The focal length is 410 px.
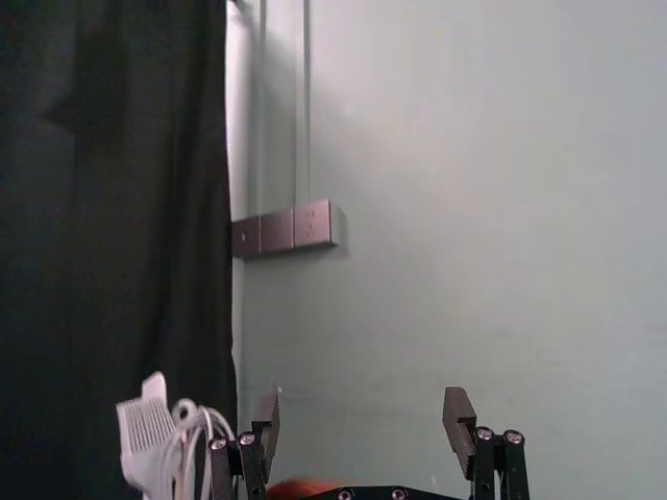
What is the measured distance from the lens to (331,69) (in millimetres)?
930

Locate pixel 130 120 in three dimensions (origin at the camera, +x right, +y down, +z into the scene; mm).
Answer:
(-431, -280, 872)

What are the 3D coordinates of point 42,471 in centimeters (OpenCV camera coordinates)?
(-48.7, 37.0, 68.3)

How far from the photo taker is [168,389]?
32.81 inches

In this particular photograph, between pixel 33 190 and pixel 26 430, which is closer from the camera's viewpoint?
pixel 26 430

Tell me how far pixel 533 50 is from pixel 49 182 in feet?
2.957

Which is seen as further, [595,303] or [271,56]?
[271,56]

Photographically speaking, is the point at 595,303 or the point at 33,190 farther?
the point at 33,190

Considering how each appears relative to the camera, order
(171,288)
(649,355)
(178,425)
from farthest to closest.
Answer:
(171,288) → (649,355) → (178,425)

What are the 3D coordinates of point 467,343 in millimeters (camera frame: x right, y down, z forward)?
(228, 156, 693)

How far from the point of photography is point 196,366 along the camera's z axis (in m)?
0.868

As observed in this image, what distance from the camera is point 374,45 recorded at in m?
0.880

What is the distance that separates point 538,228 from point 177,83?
2.755ft

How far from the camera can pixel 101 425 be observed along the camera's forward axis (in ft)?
2.458

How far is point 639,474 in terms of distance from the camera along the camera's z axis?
555 mm

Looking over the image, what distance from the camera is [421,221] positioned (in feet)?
2.520

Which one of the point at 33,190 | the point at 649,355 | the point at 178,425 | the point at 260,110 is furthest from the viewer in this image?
the point at 260,110

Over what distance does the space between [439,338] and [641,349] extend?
0.288 meters

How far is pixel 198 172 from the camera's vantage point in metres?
0.962

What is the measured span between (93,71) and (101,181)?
237 millimetres

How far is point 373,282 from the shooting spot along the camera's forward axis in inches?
31.39

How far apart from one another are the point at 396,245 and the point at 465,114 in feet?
0.899

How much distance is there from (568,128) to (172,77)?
83.8cm
